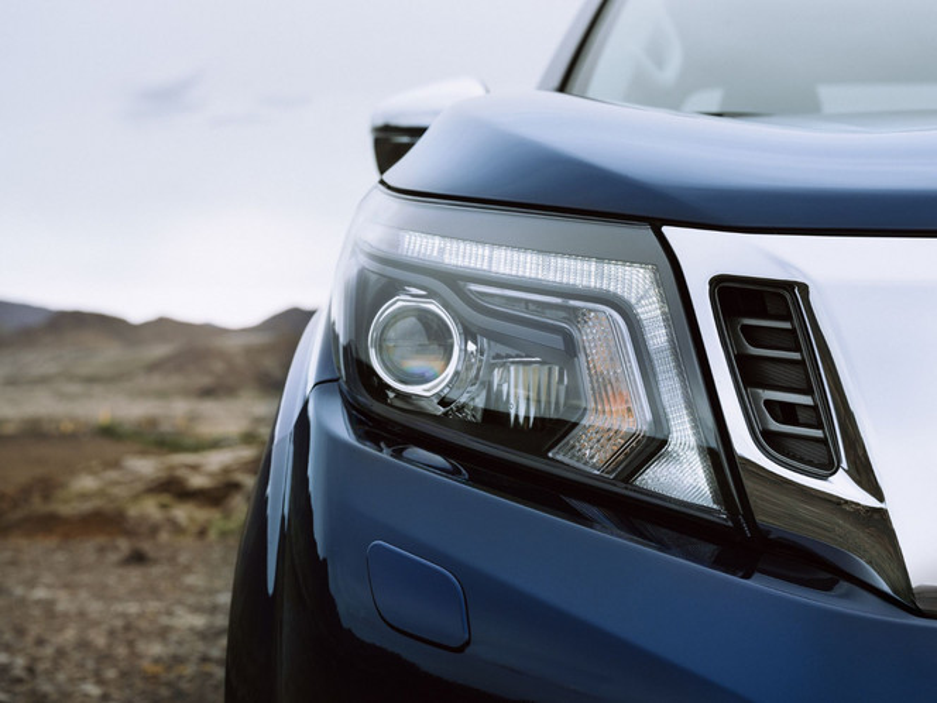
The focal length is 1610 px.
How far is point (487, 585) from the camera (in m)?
1.70
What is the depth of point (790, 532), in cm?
171.2
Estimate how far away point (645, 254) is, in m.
1.79
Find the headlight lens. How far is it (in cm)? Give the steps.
Location: (522, 352)
Endpoints: (342, 267), (709, 445)
Span in the image = sqrt((709 - 342)^2 + (445 - 267)^2) = 408 px
Real span: about 46.0 cm
Depth = focal length * real span / span in the image = 1610 * 46.0 / 408 = 181.5 cm
